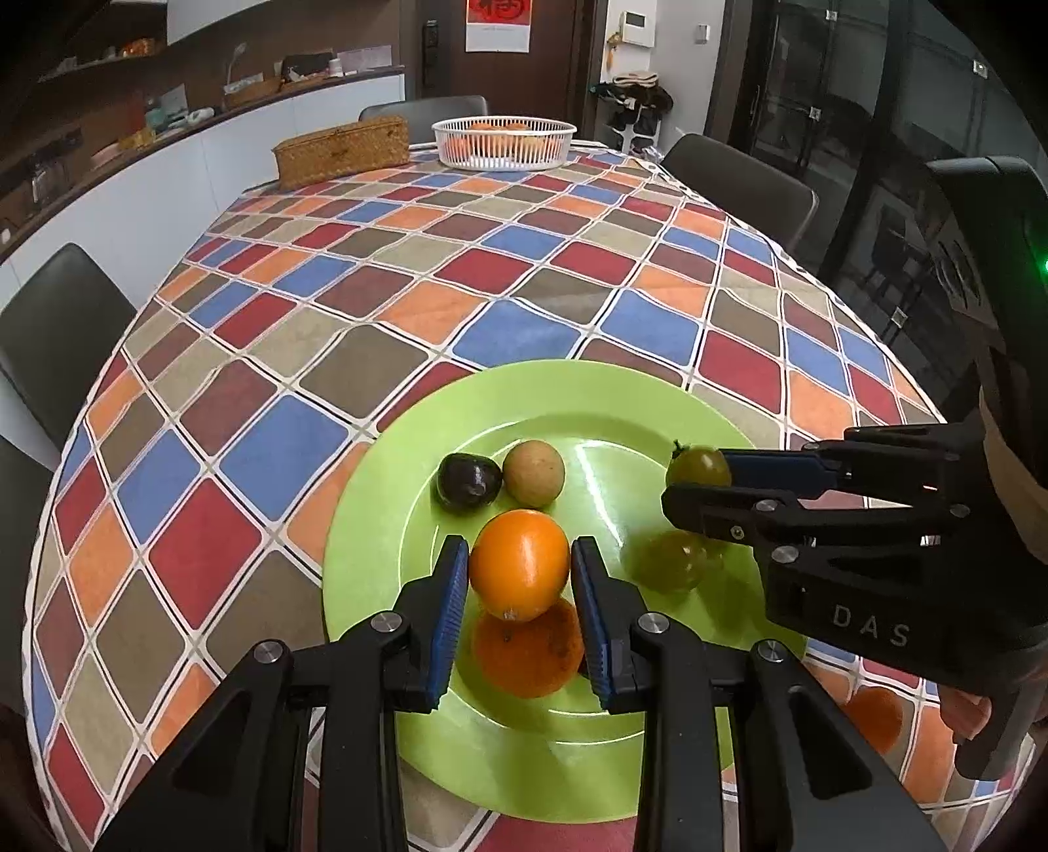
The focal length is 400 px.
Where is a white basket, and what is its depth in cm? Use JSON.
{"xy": [502, 141], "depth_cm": 53.6}
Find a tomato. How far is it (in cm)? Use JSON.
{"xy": [697, 465], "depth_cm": 14.5}
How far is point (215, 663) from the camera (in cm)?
12.8
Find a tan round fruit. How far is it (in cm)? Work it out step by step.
Location: (534, 472)
Edge pixels: (503, 474), (565, 474)
Span in the image = 565 - 503 = 62 px
Physical span ≈ 2.7 cm
Distance from the camera = focal length · physical span / span in the image = 400 · 2.7 / 62 = 17.4 cm
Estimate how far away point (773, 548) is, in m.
0.086
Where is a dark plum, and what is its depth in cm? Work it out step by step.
Location: (469, 484)
Edge pixels: (434, 483), (502, 483)
Span in the image = 502 - 434 = 68 px
Physical span ≈ 2.9 cm
Distance from the camera = focal length · physical span / span in the image = 400 · 2.9 / 68 = 17.1 cm
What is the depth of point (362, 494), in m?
0.168
